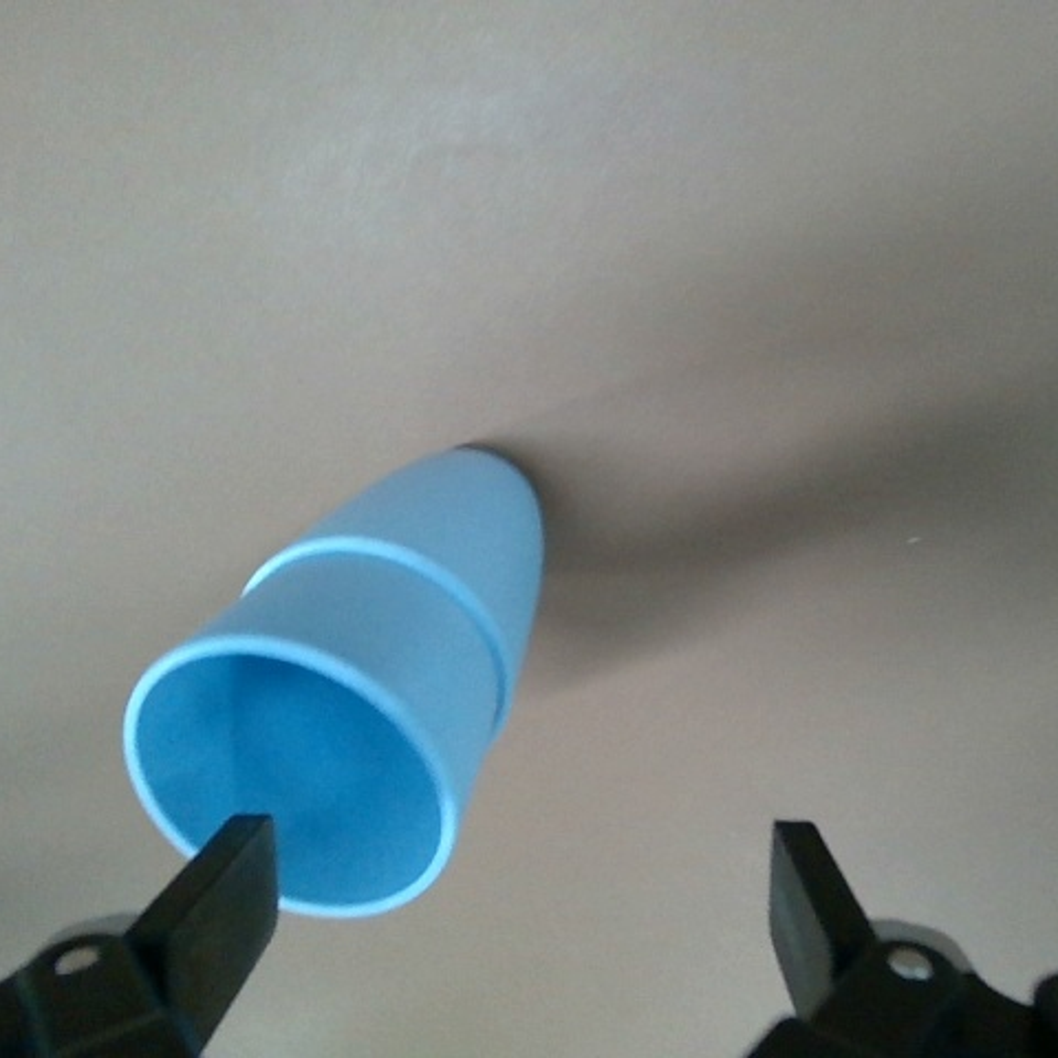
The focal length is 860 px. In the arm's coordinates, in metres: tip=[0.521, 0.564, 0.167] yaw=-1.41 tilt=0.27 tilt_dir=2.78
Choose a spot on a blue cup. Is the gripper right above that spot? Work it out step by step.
Blue cup: at (333, 706)
Going straight down, the gripper lands at: (615, 535)
Gap right in the image ~ -0.067 m
Gap up in the image ~ -0.011 m
Image right, in the arm's axes = (cos(yaw), sin(yaw)) = (cos(-1.41), sin(-1.41)) = (0.160, -0.987)
Image up, in the arm's axes = (-sin(yaw), cos(yaw)) = (0.987, 0.160)
Move = gap right * image right + gap up * image up = -0.067 * (0.160, -0.987) + (-0.011) * (0.987, 0.160) = (-0.022, 0.064) m
Goal = tip + move = (0.521, 0.564) + (-0.022, 0.064) = (0.499, 0.628) m
Distance to move = sqrt((-0.022)**2 + 0.064**2) = 0.068 m
Lined up (within 0.02 m)? 0.068 >= 0.02, so no
